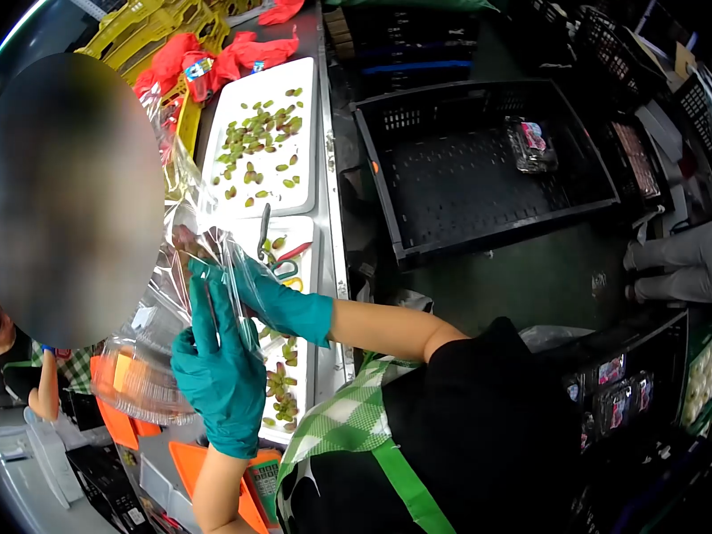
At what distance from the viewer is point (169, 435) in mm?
611

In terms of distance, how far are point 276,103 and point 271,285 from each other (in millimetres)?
606

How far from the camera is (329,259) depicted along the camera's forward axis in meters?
0.55

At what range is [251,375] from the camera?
0.20 meters

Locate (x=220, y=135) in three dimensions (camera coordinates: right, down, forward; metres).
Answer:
(-0.372, -0.366, 0.627)

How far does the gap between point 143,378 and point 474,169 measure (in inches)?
39.63

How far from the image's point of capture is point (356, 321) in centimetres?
29.4

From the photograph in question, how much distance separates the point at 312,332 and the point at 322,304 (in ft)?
0.10

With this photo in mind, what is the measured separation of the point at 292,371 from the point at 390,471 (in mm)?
400

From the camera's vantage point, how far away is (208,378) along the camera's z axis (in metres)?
0.18

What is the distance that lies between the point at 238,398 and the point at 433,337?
226 mm

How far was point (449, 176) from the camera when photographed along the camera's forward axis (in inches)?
29.28

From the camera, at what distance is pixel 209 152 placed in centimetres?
60.5

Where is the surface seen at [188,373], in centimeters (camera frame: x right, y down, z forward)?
(-13.9, 8.7, 18.3)

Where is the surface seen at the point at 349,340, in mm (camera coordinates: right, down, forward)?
(-7, 81, 295)

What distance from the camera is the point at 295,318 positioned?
0.27m

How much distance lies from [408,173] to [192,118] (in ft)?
2.31

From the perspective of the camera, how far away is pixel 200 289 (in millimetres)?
209
